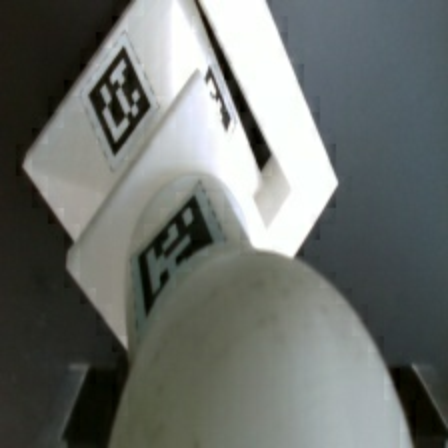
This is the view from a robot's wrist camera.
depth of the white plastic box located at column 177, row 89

5.5 inches

